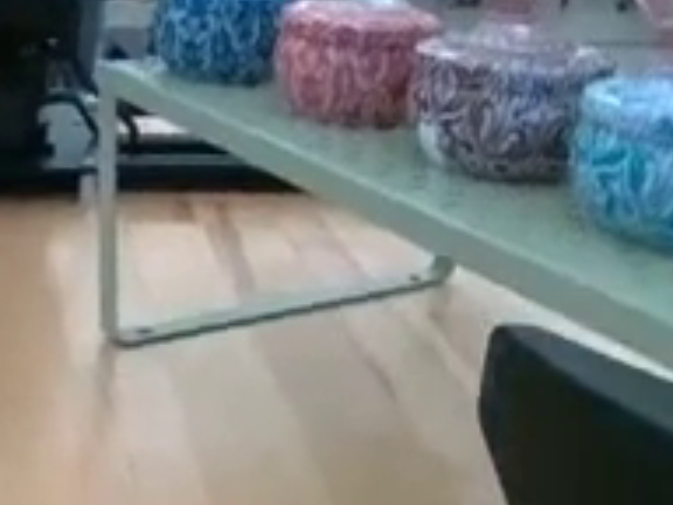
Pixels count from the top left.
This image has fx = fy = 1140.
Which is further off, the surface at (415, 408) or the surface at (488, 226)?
surface at (415, 408)
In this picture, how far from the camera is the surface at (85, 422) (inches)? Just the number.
19
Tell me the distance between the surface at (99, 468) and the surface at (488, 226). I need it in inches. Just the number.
7
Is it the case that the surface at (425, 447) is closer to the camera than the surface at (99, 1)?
Yes
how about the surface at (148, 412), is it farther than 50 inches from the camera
No
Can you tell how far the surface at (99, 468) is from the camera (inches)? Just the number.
17
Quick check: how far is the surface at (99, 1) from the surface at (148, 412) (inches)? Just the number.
14
